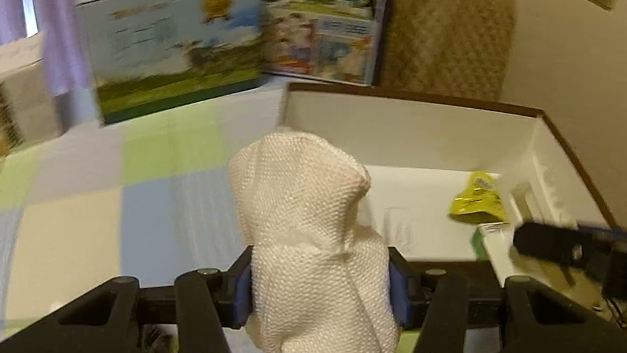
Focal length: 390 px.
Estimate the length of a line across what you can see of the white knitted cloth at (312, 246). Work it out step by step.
Physical span ≈ 4.4 cm
Endpoints: (252, 253), (381, 239)
Apparent span = sqrt((381 - 252)^2 + (253 - 239)^2) = 130 px
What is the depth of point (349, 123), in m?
0.476
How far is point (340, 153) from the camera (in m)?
0.126
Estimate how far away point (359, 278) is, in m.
0.123
